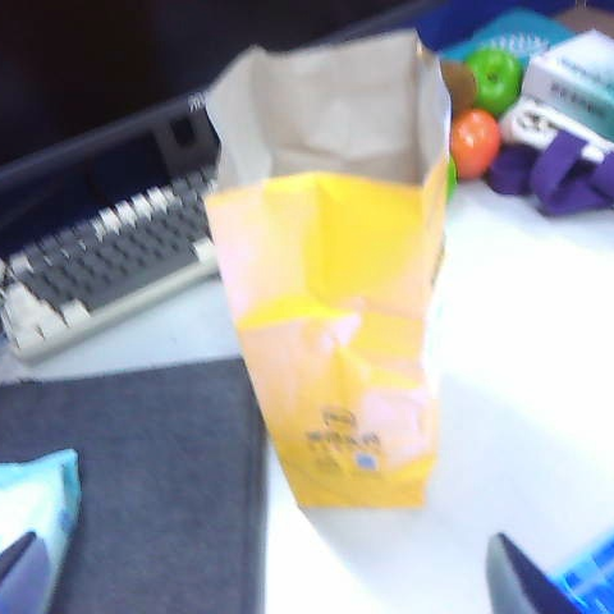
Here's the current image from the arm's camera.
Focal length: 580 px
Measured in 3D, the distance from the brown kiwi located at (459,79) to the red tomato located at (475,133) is 5.9 centimetres.
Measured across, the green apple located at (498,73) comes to 5.0 centimetres.
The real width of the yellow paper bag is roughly 9.7 centimetres.
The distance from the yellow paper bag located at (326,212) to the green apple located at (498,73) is 50.9 centimetres.
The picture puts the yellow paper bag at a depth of 24.7 centimetres.
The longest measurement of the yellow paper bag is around 30.3 centimetres.
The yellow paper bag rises 27.7 centimetres from the table.
